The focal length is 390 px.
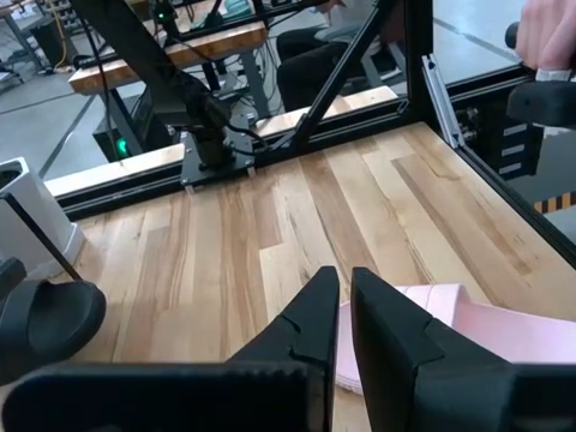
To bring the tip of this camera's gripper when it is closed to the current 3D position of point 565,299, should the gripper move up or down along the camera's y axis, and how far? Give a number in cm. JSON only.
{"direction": "down", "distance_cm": 6.0}

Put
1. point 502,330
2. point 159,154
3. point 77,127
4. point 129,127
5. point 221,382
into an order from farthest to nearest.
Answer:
point 77,127 → point 129,127 → point 159,154 → point 502,330 → point 221,382

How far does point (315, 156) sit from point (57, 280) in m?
0.425

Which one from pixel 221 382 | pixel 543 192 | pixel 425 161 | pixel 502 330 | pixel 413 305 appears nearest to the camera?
pixel 221 382

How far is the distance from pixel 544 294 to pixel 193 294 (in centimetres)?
38.5

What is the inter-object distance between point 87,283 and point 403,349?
1.459 feet

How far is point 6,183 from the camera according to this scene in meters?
0.539

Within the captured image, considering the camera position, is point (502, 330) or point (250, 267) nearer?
point (502, 330)

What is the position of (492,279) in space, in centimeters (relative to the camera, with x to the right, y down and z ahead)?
(21.3, 6.6, 38.9)

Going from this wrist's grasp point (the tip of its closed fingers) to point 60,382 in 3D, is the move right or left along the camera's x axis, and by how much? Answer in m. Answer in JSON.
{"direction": "left", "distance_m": 0.038}

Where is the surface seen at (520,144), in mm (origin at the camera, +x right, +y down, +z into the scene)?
(439, -135, 703)

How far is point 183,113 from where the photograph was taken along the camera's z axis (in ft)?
1.935

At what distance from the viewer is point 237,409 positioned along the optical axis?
0.117ft

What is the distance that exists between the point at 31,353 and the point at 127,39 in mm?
382

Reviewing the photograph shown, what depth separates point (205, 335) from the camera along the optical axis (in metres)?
0.430

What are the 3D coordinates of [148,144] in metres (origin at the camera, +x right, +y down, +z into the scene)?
(-0.670, -0.344, 1.925)

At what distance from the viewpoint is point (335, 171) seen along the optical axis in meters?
0.612

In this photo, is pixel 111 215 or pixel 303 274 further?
pixel 111 215

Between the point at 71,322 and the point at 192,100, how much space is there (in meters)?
0.344

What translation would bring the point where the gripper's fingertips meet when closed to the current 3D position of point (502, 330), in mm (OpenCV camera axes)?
(166, 78, 209)

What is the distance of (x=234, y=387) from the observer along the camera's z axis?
0.114 ft

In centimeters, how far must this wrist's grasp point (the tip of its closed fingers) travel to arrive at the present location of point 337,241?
38.3

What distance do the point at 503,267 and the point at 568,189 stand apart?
4.523 ft

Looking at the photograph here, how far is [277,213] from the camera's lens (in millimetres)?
566

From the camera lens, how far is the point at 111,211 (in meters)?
0.683

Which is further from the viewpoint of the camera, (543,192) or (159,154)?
(543,192)

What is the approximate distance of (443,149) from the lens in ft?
1.923
